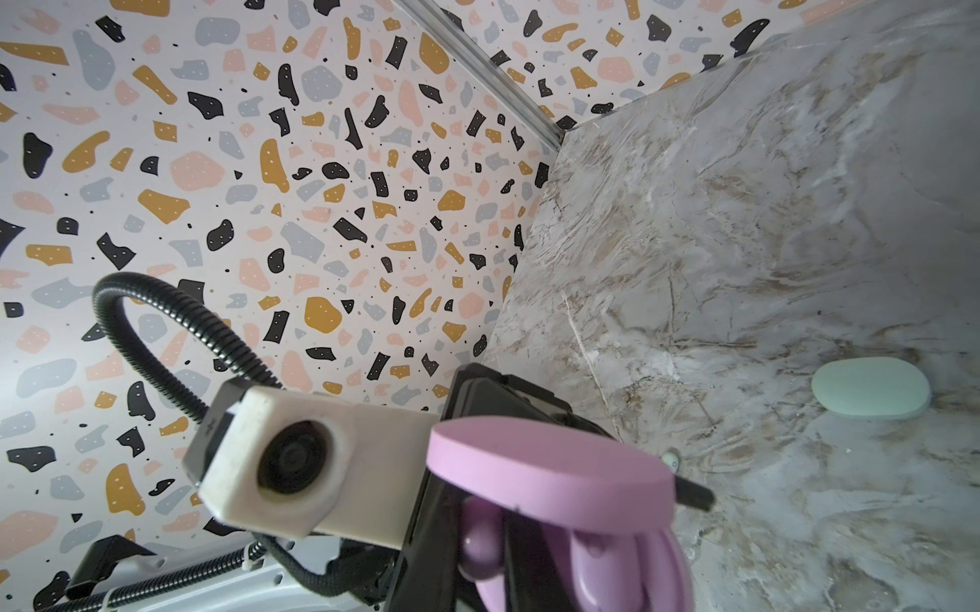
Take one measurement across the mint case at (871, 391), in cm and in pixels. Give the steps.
Physical size ~ 4.3 cm
Edges: (870, 357), (872, 419)
Size in pixels = sqrt((872 - 870)**2 + (419 - 357)**2) = 62 px
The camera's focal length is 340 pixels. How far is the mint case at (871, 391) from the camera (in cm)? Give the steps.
Depth = focal length * physical size / size in pixels = 340 * 4.3 / 62 = 23.6 cm
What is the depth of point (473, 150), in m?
0.720
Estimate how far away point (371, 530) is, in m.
0.128
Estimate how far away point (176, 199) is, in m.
0.496
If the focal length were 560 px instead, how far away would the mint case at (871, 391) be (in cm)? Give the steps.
Depth = focal length * physical size / size in pixels = 560 * 4.3 / 62 = 38.8 cm
